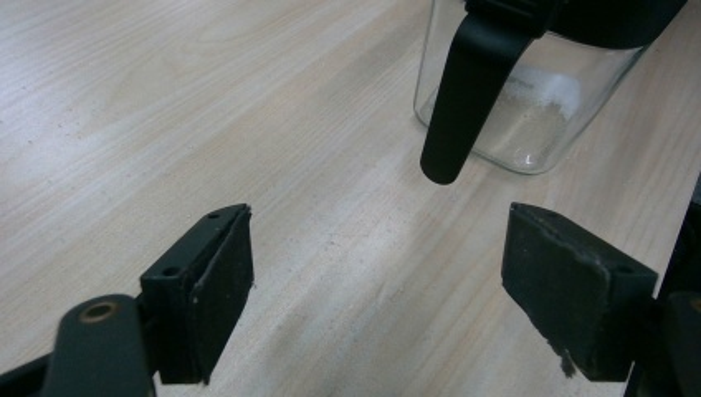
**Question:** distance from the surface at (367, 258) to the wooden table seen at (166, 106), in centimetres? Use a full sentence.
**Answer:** Measured in 3D, the distance from the surface at (367, 258) to the wooden table seen at (166, 106) is 13.6 cm.

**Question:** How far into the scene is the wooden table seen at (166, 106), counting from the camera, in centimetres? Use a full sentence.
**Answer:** From the viewpoint of this photo, the wooden table seen at (166, 106) is 19.0 cm away.

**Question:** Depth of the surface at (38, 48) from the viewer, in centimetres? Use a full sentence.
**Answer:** Looking through the camera, the surface at (38, 48) is about 21.7 cm away.

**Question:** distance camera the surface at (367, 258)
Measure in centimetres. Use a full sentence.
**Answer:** The camera is separated from the surface at (367, 258) by 14.4 cm.

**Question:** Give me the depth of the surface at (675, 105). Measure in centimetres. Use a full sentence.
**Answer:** The range from the camera to the surface at (675, 105) is 19.0 cm.

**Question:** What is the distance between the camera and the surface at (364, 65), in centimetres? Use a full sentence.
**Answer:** Looking through the camera, the surface at (364, 65) is about 20.8 cm away.

